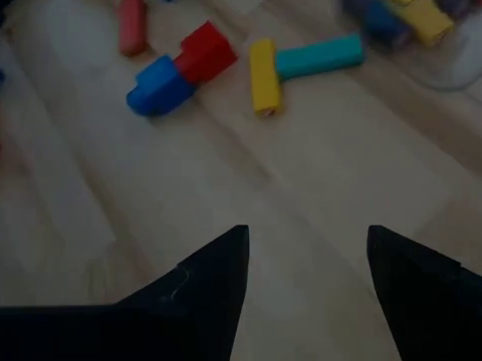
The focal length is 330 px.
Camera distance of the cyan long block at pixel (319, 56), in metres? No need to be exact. It's roughly 0.28 metres from the lens.
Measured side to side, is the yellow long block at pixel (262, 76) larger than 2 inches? no
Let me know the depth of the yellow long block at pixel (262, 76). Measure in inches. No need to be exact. Somewhere near 11 inches.
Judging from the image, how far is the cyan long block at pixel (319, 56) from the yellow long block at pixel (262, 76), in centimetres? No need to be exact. About 5 centimetres, straight-line.
